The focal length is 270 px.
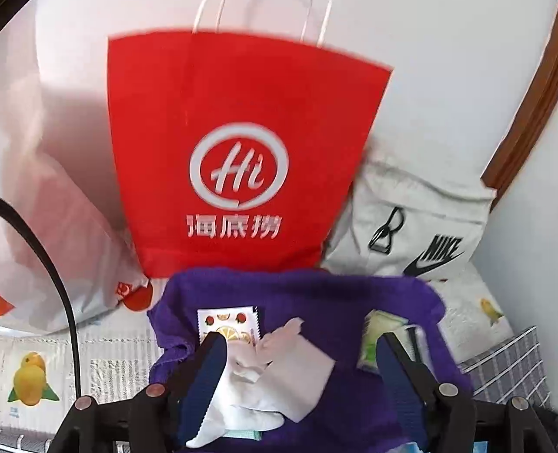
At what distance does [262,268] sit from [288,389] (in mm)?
158

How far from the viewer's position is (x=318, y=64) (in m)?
0.175

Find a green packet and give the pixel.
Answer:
(378, 335)

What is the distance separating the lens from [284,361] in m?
0.202

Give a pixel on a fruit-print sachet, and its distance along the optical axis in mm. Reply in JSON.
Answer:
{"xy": [228, 320], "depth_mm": 254}

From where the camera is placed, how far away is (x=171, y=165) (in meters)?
0.210

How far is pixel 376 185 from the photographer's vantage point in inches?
12.14

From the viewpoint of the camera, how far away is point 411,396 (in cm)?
6.4

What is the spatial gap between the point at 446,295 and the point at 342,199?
291 mm

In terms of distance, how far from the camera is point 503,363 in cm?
27.6

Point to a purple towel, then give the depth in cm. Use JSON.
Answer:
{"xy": [341, 422], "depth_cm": 21.0}

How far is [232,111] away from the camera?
0.622ft

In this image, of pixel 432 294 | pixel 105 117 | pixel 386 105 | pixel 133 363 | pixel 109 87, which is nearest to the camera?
pixel 109 87

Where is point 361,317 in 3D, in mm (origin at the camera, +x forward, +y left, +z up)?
(314, -105, -114)

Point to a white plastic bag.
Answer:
(66,219)

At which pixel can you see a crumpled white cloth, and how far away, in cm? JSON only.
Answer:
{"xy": [271, 383], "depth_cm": 18.3}

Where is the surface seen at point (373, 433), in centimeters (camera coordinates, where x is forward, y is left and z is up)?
(20.2, -9.5, -21.1)

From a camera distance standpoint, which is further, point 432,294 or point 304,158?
point 432,294

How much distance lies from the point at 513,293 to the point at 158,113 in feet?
2.532

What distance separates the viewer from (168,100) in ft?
0.565

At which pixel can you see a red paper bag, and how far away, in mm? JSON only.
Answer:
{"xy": [236, 153], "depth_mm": 214}

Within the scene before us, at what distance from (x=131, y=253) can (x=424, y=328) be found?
0.397 meters

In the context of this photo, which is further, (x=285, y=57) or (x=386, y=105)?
(x=386, y=105)
